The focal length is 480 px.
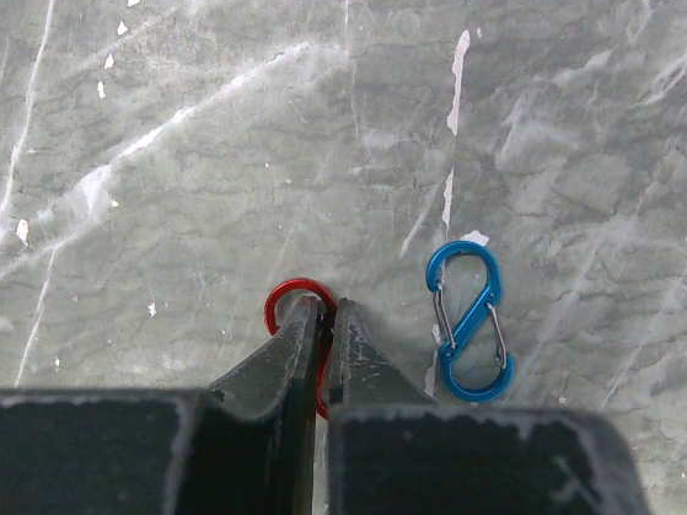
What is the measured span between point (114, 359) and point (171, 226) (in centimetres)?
4.9

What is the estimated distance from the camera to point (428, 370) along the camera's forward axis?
0.513 feet

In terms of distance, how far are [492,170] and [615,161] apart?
0.038 meters

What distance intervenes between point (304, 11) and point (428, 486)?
0.146 meters

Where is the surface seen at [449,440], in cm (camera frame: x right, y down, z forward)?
(0.7, 1.2, 3.2)

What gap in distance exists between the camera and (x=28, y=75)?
0.493 feet

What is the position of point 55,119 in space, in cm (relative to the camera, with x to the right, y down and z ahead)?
(-9.1, -4.3, 15.2)

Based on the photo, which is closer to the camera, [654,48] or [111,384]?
[654,48]

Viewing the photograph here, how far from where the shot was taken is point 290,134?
0.149 metres

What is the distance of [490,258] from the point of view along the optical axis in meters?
0.149

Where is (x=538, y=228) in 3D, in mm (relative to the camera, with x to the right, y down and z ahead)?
(61, -9, 149)

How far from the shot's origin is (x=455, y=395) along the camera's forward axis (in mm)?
152

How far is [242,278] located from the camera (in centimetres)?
15.5

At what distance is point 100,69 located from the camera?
149 mm

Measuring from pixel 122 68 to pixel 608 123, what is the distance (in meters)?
0.151

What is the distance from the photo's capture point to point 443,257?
147mm

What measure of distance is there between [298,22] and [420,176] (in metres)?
0.060

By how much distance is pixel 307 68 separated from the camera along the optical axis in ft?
0.480

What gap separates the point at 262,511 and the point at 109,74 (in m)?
0.140
